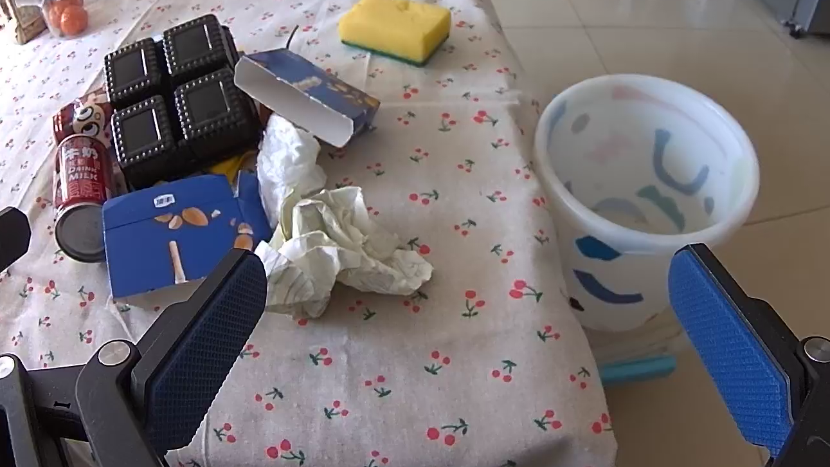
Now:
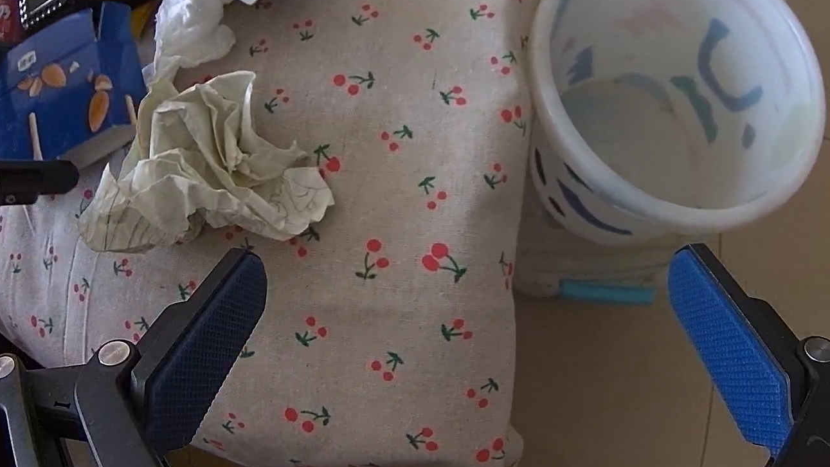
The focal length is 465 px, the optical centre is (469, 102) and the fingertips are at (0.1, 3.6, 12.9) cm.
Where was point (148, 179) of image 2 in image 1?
[299, 251]
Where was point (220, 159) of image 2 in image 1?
[350, 239]
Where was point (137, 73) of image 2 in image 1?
[261, 217]
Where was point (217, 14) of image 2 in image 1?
[315, 157]
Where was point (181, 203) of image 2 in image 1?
[330, 265]
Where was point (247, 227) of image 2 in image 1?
[378, 287]
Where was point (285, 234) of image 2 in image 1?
[407, 289]
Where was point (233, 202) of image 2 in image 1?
[370, 262]
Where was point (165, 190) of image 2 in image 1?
[316, 256]
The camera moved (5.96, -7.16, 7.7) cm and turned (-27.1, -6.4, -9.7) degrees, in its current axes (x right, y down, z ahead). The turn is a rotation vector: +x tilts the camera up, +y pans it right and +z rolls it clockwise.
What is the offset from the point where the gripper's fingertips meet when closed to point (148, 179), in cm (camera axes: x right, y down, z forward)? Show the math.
Same point in image 1: (299, 251)
Lens distortion: too large to triangulate
Depth ≈ 13.9 cm
Right of the camera ≈ -11.8 cm
Down from the camera ≈ 2.9 cm
Offset = (right, down, depth) - fingertips = (-11.8, 2.9, 13.9) - (0.1, 3.6, 12.9) = (-11.9, -0.7, 1.0) cm
Between the fingers? no
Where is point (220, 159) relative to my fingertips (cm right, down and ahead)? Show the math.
Same point in image 1: (350, 239)
Lens distortion: too large to triangulate
Depth ≈ 16.1 cm
Right of the camera ≈ -9.7 cm
Down from the camera ≈ 2.2 cm
Offset = (right, down, depth) - fingertips = (-9.7, 2.2, 16.1) - (0.1, 3.6, 12.9) = (-9.8, -1.4, 3.2) cm
Between the fingers? no
